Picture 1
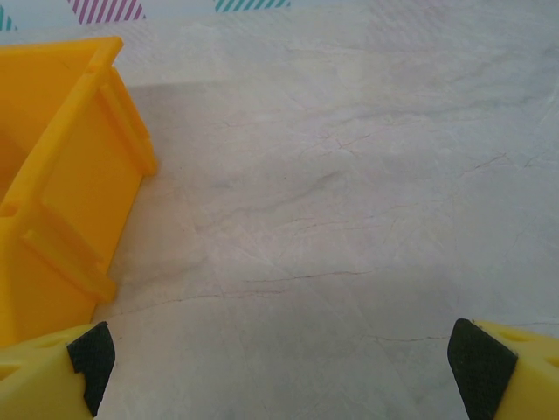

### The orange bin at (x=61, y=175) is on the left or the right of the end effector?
left

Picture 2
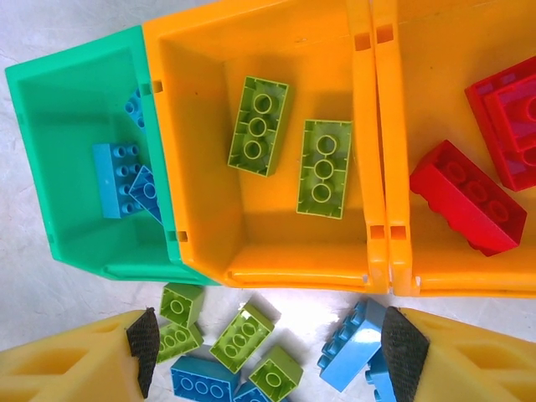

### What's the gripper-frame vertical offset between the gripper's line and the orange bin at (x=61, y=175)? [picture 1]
up: 0.9 inches

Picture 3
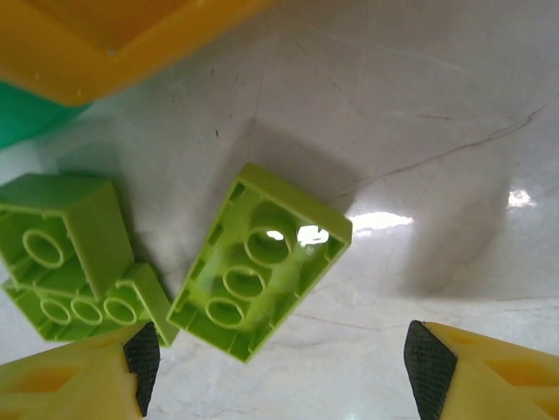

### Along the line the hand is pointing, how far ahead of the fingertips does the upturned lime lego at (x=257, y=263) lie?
around 0.4 inches

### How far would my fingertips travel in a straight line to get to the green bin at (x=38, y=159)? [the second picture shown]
around 9.1 inches

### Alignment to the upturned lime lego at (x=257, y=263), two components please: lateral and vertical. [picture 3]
left: 0.2 inches, then up: 0.7 inches

